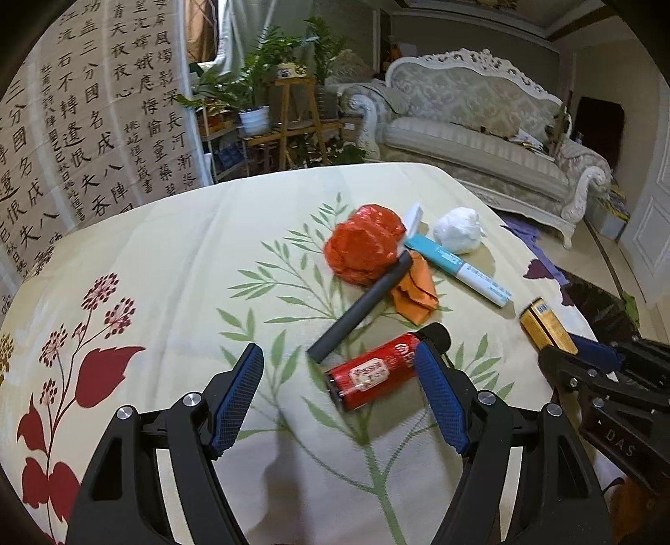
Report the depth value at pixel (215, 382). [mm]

83 millimetres or so.

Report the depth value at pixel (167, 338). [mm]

148 millimetres or so.

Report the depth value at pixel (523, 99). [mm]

1225 millimetres or so.

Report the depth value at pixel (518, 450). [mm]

93 millimetres or so.

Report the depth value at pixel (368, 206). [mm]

197 millimetres or so.

